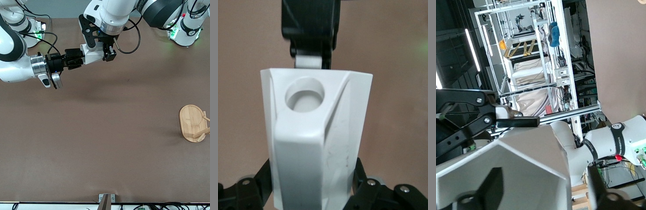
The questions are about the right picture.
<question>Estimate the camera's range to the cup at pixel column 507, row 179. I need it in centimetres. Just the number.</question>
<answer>17.6</answer>
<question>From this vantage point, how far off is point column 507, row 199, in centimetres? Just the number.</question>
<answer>17.8</answer>
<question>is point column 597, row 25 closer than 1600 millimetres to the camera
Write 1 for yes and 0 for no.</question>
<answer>1</answer>
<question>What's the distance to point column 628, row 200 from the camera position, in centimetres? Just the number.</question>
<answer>12.4</answer>
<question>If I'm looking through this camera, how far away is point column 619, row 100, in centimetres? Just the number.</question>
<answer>110.7</answer>
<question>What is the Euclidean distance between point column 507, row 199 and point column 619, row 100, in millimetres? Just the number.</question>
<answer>1033</answer>
